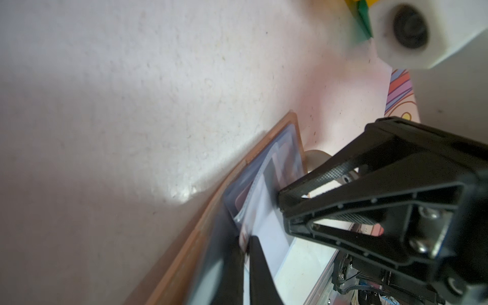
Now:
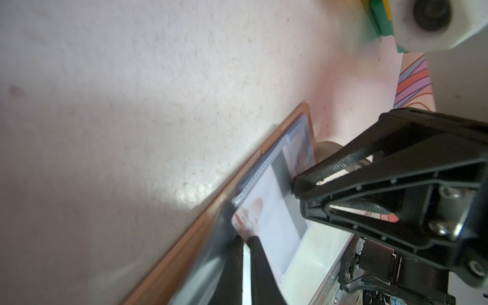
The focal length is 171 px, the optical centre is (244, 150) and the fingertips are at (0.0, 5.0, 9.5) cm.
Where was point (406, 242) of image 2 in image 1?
[387, 258]
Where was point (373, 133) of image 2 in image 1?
[357, 145]
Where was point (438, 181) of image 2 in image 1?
[417, 202]
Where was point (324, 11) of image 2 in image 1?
[307, 20]
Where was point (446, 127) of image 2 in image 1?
[427, 143]
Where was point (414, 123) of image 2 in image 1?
[397, 138]
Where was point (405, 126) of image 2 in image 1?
[388, 141]
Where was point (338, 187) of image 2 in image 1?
[320, 205]
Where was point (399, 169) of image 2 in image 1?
[379, 189]
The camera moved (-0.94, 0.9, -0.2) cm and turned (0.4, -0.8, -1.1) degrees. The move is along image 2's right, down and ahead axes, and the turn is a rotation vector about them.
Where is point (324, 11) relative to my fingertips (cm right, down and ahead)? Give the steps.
Match in image 1: (307, 20)
Lens distortion: small, but non-square pixels can throw off triangulation
Estimated depth ≈ 12.1 cm
Right of the camera ≈ 5.7 cm
Down from the camera ≈ -9.2 cm
From the fingertips = (right, down, depth) - fingertips = (5.7, -9.2, 12.1) - (0.0, 5.0, 9.5) = (5.7, -14.2, 2.6) cm
Would the fingertips close on that exact spot? no
